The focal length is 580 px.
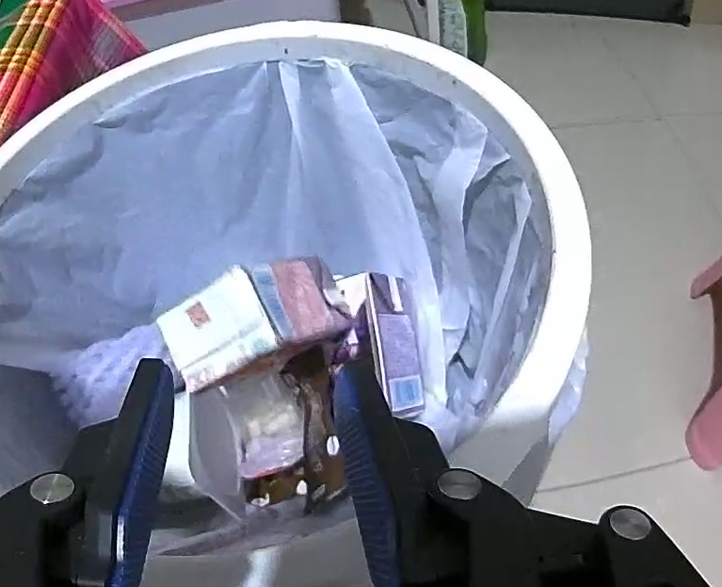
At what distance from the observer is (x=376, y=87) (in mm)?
248

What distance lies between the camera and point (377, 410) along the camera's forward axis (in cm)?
10.5

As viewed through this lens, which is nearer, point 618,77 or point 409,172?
point 409,172

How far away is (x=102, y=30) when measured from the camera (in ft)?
1.265

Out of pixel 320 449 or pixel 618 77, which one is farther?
pixel 618 77

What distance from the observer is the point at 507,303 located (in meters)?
0.215

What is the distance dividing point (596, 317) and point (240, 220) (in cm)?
59.1

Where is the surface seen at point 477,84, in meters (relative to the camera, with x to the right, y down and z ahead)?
(0.047, -0.078, 0.210)

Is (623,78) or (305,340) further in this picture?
(623,78)

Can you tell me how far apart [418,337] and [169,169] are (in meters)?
0.151

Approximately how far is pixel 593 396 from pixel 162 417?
67.0 cm

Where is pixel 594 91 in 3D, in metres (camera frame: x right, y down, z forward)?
(0.460, -0.364, 0.998)

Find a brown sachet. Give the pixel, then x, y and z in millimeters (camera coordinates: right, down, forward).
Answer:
(312, 448), at (-19, 67, 244)

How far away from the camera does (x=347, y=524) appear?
124mm

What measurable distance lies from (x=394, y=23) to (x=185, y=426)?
1139 millimetres

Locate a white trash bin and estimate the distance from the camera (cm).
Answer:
(565,203), 17.1 cm

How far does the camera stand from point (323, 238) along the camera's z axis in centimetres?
30.1

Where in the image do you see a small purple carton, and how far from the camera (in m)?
(395, 340), 0.277 m

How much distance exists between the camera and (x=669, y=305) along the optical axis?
734 mm

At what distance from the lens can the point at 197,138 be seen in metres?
0.269
